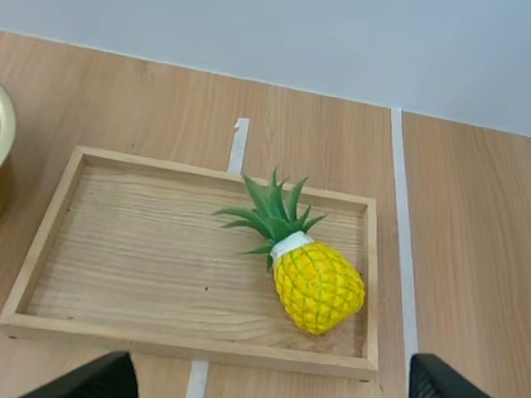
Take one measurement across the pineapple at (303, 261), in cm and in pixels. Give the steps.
True span ≈ 12.9 cm
Endpoints: (247, 177), (342, 319)
Span in pixels = √((342 − 247)² + (319 − 177)²) = 171 px
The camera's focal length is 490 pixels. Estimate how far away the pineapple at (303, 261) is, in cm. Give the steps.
Depth = focal length × true span / span in pixels = 490 × 12.9 / 171 = 37.0 cm
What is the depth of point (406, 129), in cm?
53.8
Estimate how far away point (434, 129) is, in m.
0.55
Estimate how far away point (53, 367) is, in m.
0.33
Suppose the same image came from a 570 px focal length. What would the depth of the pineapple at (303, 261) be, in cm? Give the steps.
Depth = focal length × true span / span in pixels = 570 × 12.9 / 171 = 43.0 cm
